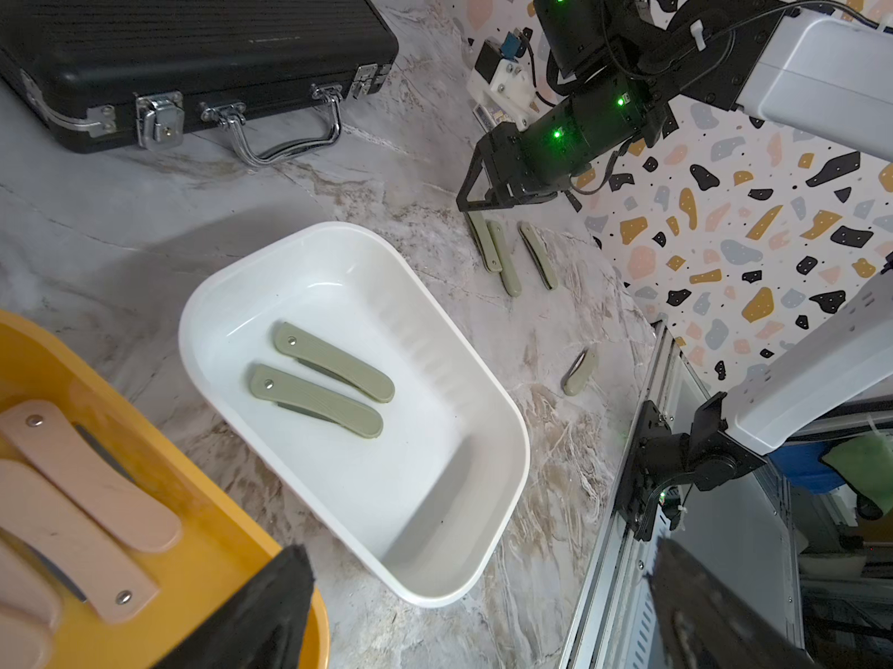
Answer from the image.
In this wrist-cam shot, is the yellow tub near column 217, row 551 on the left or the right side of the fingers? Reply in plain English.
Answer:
Aligning the TCP with the yellow tub near column 217, row 551 requires a shift to the left.
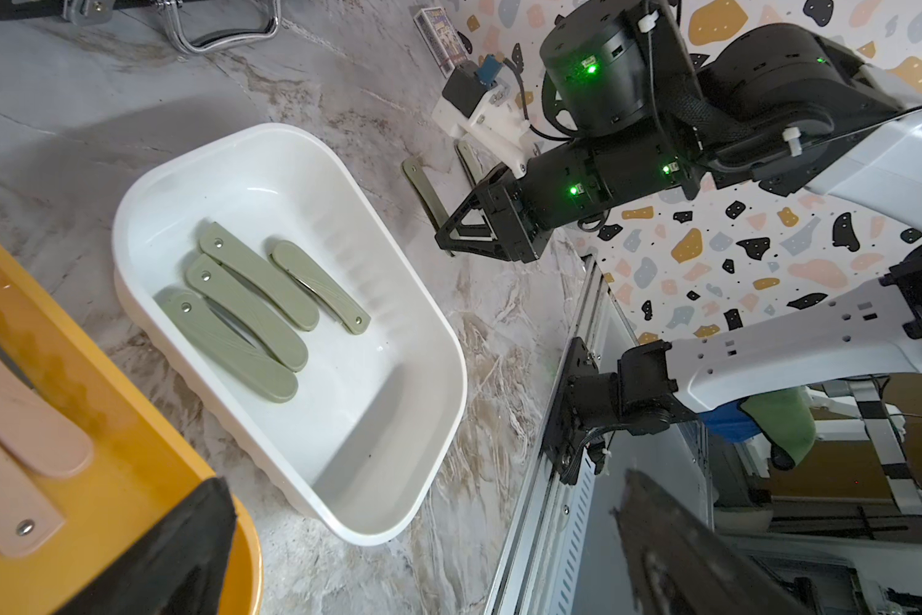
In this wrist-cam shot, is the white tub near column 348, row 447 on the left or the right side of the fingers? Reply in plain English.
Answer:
Aligning the TCP with the white tub near column 348, row 447 requires a shift to the left.
